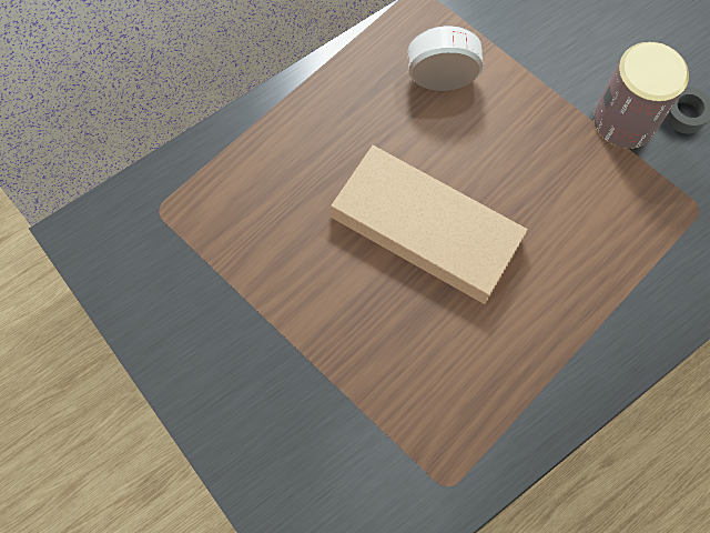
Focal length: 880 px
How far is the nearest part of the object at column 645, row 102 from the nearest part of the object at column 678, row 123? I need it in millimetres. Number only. 13
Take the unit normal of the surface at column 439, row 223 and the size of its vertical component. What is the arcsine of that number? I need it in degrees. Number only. 90
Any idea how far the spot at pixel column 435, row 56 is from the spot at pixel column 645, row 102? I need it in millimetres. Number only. 231
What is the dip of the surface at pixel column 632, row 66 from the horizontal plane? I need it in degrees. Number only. 0
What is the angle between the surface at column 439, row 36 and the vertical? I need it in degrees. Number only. 76
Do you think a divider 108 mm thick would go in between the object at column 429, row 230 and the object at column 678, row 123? yes
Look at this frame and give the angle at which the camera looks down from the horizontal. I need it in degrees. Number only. 69
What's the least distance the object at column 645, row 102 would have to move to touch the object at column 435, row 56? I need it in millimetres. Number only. 140
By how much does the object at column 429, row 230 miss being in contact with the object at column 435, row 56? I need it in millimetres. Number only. 99
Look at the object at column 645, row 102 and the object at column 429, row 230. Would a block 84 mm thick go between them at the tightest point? yes
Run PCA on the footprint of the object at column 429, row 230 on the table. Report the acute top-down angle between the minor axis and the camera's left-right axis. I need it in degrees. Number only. 62
